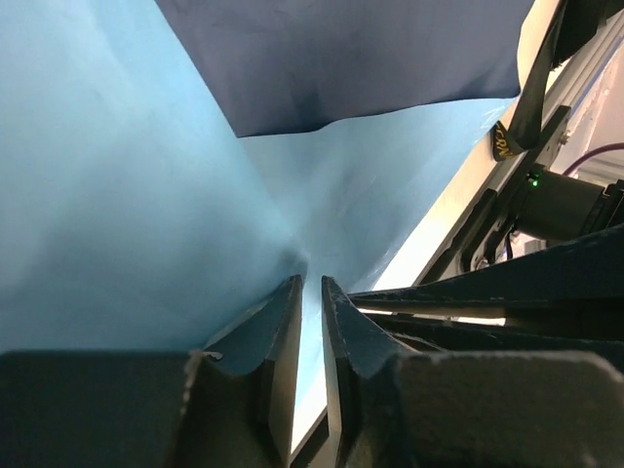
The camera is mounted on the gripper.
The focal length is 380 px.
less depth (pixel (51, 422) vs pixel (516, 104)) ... pixel (51, 422)
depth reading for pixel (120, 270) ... 8.7 cm
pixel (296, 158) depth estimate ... 12.0 cm
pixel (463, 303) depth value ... 13.9 cm
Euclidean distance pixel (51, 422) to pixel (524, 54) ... 29.0 cm
